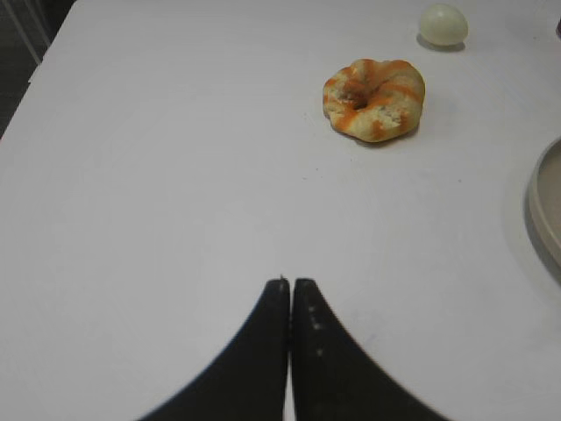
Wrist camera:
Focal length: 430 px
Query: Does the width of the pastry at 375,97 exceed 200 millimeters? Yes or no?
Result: no
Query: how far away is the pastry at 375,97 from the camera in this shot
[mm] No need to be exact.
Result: 412 millimeters
